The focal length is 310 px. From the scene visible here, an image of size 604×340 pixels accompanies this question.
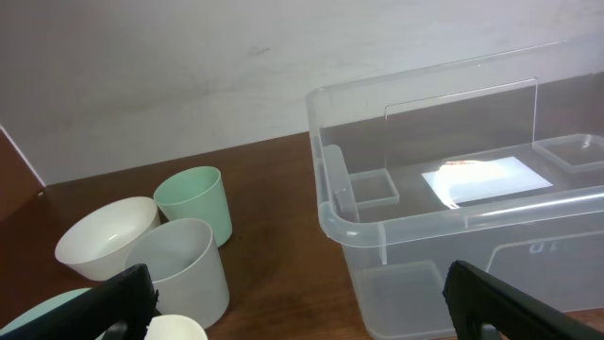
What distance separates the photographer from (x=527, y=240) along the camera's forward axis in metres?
0.176

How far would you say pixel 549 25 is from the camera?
56.0 cm

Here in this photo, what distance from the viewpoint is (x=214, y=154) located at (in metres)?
0.611

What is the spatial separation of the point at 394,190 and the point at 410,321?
20.0 cm

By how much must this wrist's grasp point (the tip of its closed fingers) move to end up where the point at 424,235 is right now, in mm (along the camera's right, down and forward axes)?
(62, -1, 60)

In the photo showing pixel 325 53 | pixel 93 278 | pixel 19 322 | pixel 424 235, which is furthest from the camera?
pixel 325 53

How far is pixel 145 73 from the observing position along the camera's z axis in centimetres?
55.0

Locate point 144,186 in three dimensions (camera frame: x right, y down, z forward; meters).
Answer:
(-0.284, 0.028, 0.547)

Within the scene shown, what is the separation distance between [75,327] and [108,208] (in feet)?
1.342

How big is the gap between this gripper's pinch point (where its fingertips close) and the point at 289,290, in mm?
221

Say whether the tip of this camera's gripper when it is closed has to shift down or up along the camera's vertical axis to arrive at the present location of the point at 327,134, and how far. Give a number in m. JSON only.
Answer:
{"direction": "up", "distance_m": 0.081}

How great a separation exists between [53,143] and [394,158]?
646 mm

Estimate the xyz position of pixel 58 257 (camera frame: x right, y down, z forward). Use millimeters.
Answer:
(-274, 97, 339)

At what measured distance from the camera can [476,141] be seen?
1.370 ft

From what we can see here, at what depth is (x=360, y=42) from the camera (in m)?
0.551

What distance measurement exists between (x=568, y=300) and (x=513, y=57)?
0.279 m

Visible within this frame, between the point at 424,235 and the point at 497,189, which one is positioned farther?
the point at 497,189

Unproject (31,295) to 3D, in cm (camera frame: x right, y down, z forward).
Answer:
(-32.6, 14.9, 36.4)

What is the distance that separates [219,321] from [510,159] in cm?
40.5

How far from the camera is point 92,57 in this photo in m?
0.533

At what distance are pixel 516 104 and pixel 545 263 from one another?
278mm

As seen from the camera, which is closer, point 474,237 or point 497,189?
point 474,237

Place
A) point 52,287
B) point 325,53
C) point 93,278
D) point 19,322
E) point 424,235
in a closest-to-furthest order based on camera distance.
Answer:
point 424,235 → point 19,322 → point 93,278 → point 52,287 → point 325,53

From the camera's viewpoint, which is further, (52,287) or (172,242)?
(52,287)

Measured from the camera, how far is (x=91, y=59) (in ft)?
1.752

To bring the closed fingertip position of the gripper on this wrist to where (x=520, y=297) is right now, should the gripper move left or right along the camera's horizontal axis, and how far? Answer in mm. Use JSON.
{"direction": "right", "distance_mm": 51}

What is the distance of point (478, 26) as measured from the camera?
0.553 metres
